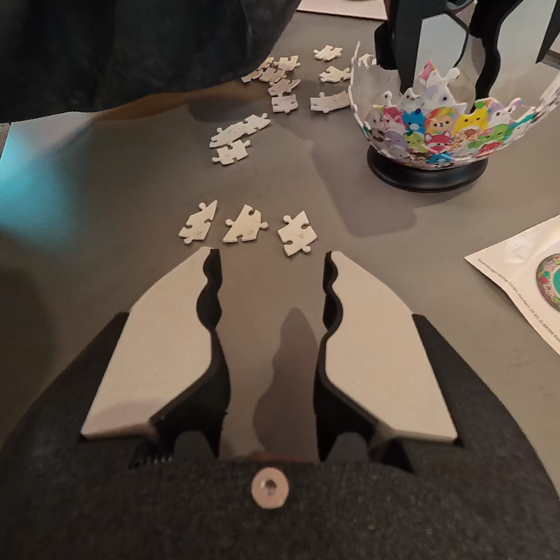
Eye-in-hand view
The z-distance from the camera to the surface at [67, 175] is 32.5 centimeters.
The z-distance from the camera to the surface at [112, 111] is 39.1 centimeters.
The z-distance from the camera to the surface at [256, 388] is 17.4 centimeters.
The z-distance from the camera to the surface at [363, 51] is 37.3 centimeters.
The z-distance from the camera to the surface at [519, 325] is 17.1 centimeters.
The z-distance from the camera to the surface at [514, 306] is 17.8 centimeters.
